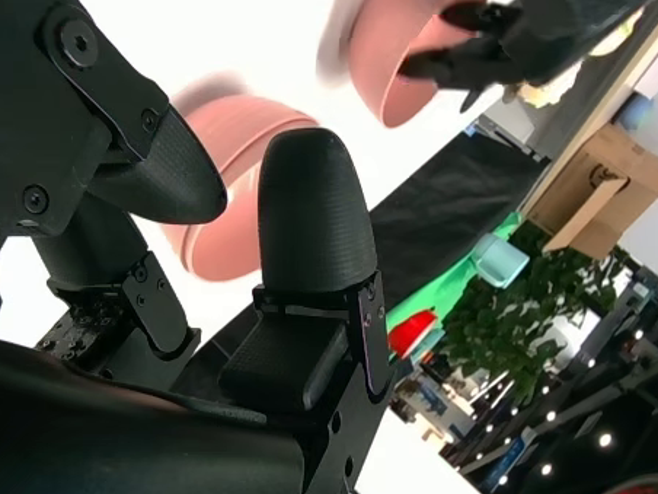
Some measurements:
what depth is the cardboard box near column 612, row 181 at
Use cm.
~187.0 cm
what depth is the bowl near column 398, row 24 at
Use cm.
~36.4 cm
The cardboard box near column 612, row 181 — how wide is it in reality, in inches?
~11.9 in
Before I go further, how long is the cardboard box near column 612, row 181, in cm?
~46.8 cm
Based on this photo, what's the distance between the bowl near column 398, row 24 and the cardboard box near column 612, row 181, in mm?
~1771 mm
